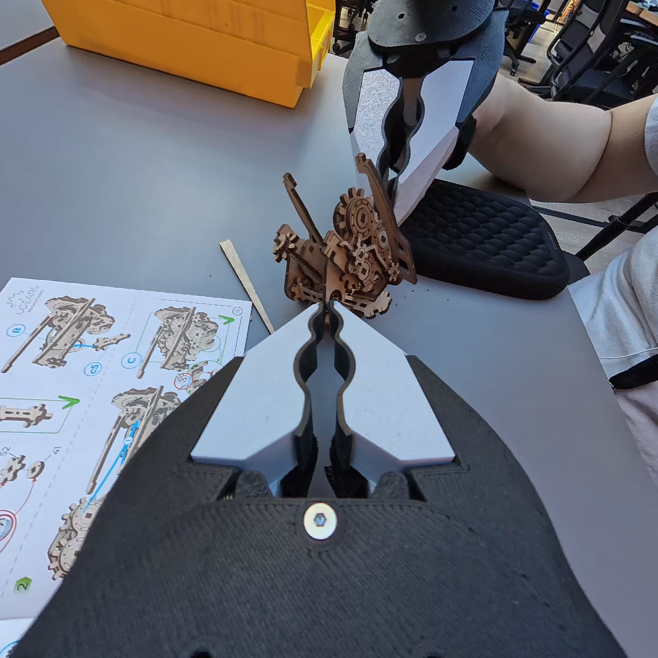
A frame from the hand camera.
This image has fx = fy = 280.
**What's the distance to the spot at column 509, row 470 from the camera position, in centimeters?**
It's about 6.2 cm away.

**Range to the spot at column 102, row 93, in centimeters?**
The camera is 28.2 cm from the spot at column 102, row 93.

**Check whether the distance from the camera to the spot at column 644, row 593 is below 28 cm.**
yes

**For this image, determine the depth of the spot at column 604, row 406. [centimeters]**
About 20.1 cm.

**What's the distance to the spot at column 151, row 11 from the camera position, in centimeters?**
Somewhere near 27.7 cm.

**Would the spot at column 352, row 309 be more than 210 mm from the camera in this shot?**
no

